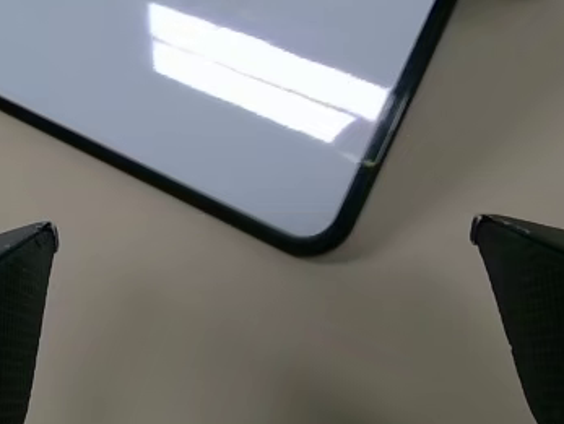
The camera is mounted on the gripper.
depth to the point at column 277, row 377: 15.7 centimeters
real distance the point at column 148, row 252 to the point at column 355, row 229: 5.9 centimeters
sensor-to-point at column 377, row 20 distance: 17.5 centimeters
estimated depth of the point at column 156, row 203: 19.2 centimeters
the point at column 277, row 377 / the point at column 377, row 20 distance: 9.7 centimeters
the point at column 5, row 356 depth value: 7.7 centimeters
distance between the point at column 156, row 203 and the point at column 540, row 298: 12.5 centimeters
